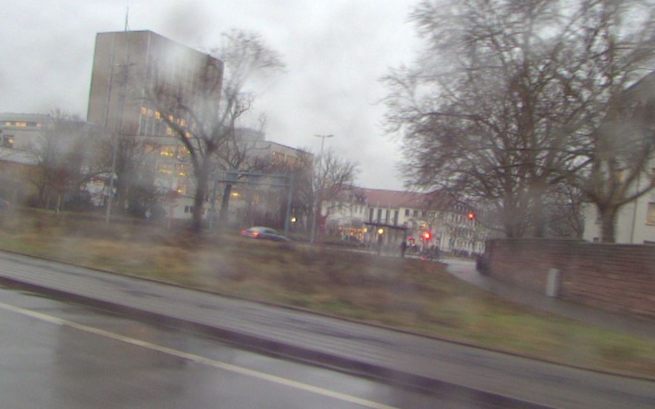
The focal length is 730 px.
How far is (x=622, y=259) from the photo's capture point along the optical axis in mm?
23973

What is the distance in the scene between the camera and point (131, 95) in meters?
36.8

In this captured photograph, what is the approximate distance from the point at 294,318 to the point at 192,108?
26.5 meters

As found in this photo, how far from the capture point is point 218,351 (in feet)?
31.1

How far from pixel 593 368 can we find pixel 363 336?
3.47 meters

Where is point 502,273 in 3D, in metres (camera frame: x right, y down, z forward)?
(9.86, 3.74, 40.87)

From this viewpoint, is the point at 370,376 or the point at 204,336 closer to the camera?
the point at 370,376

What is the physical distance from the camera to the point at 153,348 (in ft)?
29.3

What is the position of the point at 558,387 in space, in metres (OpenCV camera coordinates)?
(2.95, 2.25, 9.19)

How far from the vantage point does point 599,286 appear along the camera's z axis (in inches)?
1005

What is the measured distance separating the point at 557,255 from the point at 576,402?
2269 centimetres

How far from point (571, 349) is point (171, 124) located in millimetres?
28650

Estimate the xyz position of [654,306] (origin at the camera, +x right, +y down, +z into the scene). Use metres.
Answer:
(9.75, 2.93, 21.61)

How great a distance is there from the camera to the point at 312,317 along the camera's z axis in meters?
13.0

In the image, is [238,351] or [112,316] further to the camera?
[112,316]

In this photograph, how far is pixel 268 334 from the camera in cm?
1066

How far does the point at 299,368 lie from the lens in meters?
9.12

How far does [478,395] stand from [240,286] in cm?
822

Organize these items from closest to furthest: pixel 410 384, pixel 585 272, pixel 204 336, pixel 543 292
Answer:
pixel 410 384
pixel 204 336
pixel 585 272
pixel 543 292

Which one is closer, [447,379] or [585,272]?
[447,379]

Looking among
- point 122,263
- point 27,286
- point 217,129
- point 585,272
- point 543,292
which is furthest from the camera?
point 217,129

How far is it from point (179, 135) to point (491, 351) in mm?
28647

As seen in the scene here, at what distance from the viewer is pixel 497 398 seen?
8.42 meters
